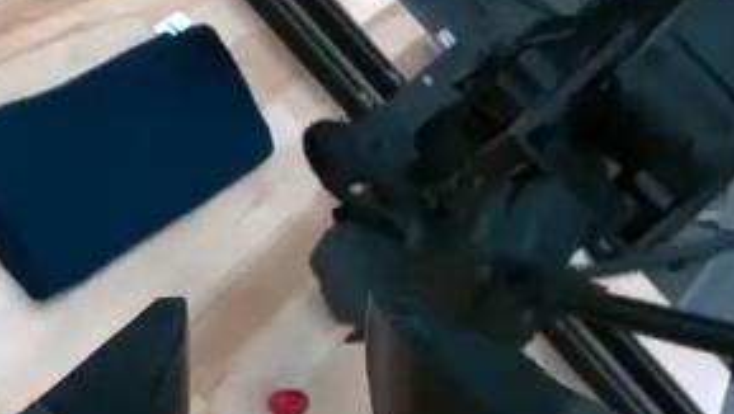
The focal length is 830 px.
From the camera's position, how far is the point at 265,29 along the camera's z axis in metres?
0.709

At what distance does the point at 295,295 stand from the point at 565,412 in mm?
515

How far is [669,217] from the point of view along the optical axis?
385mm

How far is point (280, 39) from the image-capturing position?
2.343 ft

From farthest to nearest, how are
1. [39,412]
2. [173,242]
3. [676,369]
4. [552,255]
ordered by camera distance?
[676,369]
[173,242]
[552,255]
[39,412]

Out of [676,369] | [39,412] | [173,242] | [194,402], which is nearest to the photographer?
[39,412]

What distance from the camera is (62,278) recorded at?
1.485 feet

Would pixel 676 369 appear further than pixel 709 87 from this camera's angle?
Yes

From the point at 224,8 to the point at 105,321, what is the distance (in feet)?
1.044

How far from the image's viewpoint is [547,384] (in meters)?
0.082

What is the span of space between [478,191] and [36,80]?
1.036 feet

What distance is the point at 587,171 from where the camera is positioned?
382 millimetres

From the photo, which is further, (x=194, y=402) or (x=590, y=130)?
(x=194, y=402)

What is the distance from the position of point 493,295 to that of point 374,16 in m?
0.511

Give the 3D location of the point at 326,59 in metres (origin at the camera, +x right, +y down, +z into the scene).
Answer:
(-0.037, -0.128, 0.718)

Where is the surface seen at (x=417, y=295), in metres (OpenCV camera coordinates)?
(0.020, 0.039, 0.375)

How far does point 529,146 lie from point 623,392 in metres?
0.441

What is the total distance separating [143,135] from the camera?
1.794ft

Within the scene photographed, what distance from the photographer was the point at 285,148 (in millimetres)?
652

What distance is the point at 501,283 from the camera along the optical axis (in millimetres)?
358

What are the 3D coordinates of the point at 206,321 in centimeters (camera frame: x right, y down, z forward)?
(-10.4, 7.4, 52.5)

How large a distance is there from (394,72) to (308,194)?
0.173 m

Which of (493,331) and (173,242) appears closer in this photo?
(493,331)
